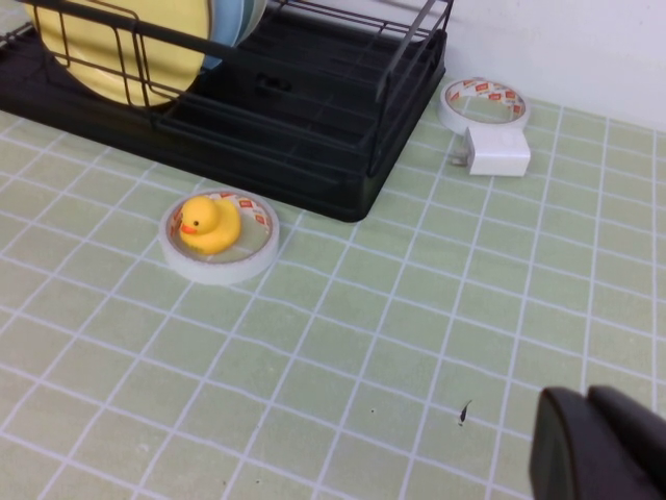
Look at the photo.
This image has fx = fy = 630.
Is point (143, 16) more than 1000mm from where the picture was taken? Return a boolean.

False

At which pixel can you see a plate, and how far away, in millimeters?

(168, 64), 567mm

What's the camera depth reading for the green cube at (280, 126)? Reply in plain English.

I can't find the green cube in this picture.

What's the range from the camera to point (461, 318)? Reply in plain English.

I'd estimate 489mm.

